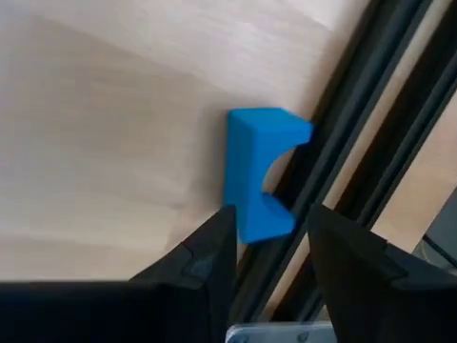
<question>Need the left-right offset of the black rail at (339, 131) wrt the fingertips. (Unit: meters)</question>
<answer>0.044 right</answer>
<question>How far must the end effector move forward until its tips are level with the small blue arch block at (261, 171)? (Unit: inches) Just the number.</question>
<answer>1.7</answer>
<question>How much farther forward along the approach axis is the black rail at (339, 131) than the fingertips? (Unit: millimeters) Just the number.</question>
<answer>76</answer>
